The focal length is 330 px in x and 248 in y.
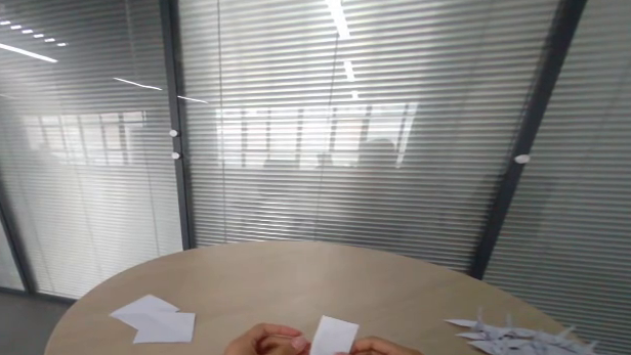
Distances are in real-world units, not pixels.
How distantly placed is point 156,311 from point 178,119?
998 mm

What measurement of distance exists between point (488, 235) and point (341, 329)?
3.274 feet

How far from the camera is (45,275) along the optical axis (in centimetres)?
171.4

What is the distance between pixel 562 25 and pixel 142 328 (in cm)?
130.3

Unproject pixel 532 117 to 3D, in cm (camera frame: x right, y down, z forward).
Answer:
(57.8, -19.4, 112.7)

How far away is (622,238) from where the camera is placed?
1129 millimetres

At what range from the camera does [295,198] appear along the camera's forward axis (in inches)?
112.69

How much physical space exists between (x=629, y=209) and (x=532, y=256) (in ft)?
0.934

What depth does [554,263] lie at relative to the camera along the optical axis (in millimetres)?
1137

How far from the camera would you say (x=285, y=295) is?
60.2 centimetres

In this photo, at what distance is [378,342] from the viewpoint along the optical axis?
327 millimetres

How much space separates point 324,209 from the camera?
2.497 m

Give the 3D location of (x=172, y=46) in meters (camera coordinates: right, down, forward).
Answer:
(-0.498, -0.586, 1.228)

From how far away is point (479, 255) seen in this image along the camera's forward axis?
116.2cm

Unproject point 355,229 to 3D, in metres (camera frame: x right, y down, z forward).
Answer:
(0.250, 0.448, 2.143)

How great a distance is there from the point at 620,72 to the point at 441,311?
1.015 meters

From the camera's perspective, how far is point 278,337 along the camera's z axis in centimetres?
32.6
